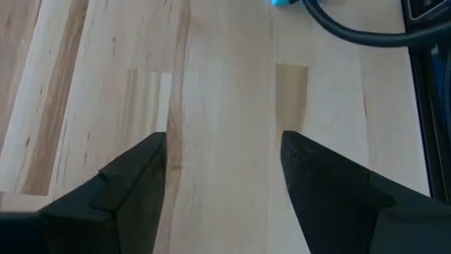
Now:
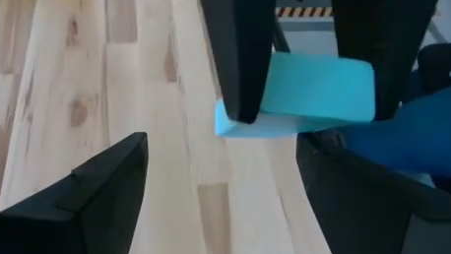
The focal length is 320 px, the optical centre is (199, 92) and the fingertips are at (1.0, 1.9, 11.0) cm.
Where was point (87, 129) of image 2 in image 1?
out of view
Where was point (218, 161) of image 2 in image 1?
[301, 45]
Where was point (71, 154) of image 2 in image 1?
[151, 10]
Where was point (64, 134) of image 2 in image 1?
out of view
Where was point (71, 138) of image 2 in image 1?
out of view
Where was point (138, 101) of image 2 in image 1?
out of view
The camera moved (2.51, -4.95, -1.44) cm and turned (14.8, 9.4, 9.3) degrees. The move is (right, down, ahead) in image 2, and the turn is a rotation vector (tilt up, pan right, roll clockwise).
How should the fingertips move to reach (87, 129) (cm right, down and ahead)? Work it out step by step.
In image 1: out of view, so can't triangulate
Estimated depth ≈ 33.8 cm
Right of the camera = (x - centre x) × depth / focal length = (87 - 199) × 33.8 / 320 = -11.8 cm
Down from the camera = (y - centre y) × depth / focal length = (129 - 92) × 33.8 / 320 = 3.9 cm
Offset = (right, down, depth) - fingertips = (-11.8, 3.9, 33.8) - (1.0, 1.9, 11.0) = (-12.8, 2.0, 22.8) cm
Would the fingertips close on that exact spot? no
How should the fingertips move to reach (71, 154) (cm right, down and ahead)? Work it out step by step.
In image 1: (151, 10)
Lens distortion: small
Corrected for the turn = (151, 10) rotated by (-14.8, -9.4, -9.3) degrees = (91, 106)
Parallax in y = 106 - 154 = -48 px
Pixels from centre = 106 - 92 = 14 px
Depth = (focal length × move down - pixels from centre × move ahead) / parallax = (320 × (-4.95) - 14 × (-1.44)) / (-48) = (-1584 - (-20.16)) / (-48) = -1563.84 / (-48) = 32.6 cm
Right of the camera = (x - centre x) × depth / focal length = (71 - 199) × 32.6 / 320 = -13.0 cm
Down from the camera = (y - centre y) × depth / focal length = (154 - 92) × 32.6 / 320 = 6.3 cm
Offset = (right, down, depth) - fingertips = (-13.0, 6.3, 32.6) - (1.0, 1.9, 11.0) = (-14.0, 4.4, 21.6) cm
Would the fingertips close on that exact spot? no
